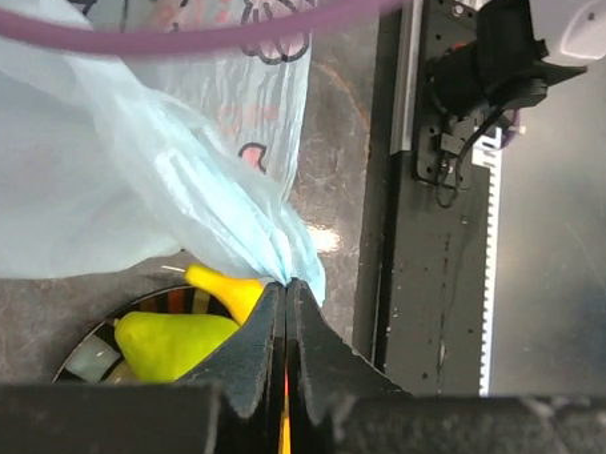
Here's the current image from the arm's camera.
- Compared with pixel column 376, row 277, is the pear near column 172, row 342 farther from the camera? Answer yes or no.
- No.
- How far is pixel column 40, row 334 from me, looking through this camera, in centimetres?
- 34.9 cm.
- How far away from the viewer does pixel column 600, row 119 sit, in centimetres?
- 64.6 cm.
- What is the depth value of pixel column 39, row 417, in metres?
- 0.032 m.
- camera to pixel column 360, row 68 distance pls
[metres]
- 0.492 m.
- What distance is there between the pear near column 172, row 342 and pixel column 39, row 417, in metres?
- 0.303 m.
